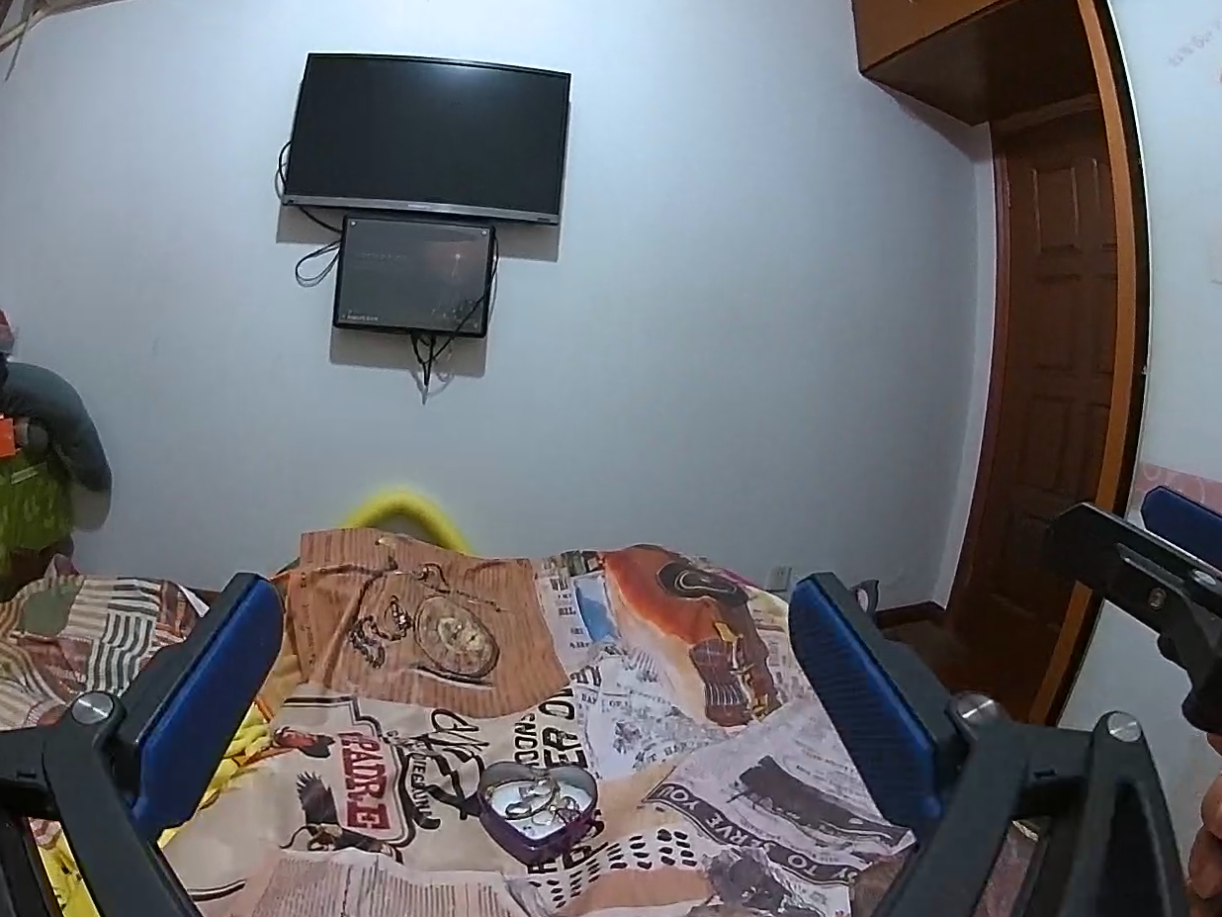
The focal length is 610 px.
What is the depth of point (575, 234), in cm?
161.7
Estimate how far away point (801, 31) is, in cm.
166.2
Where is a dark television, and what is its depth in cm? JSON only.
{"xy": [427, 136], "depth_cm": 145.2}
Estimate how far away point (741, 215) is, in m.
1.69
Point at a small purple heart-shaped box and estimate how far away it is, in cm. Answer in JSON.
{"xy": [541, 808], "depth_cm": 42.2}
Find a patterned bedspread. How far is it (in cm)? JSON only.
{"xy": [437, 887], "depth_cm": 33.6}
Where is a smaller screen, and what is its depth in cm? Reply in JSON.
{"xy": [414, 276], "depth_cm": 148.6}
